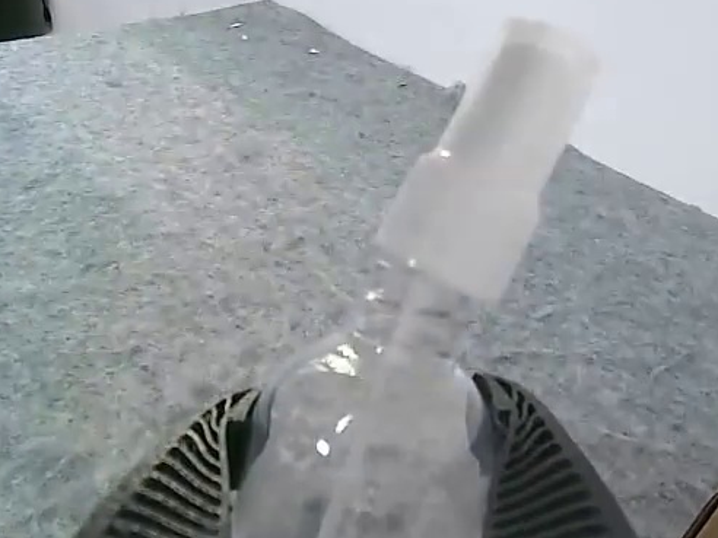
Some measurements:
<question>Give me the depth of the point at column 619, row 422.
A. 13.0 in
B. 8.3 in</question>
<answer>A. 13.0 in</answer>
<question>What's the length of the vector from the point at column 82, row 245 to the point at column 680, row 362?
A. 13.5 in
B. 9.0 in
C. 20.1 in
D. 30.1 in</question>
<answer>A. 13.5 in</answer>
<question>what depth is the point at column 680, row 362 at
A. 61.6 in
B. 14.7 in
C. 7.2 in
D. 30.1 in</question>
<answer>B. 14.7 in</answer>
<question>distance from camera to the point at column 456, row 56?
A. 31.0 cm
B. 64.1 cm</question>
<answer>B. 64.1 cm</answer>
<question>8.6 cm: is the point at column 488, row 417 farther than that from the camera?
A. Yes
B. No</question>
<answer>A. Yes</answer>
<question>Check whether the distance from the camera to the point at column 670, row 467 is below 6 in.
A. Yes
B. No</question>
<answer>B. No</answer>
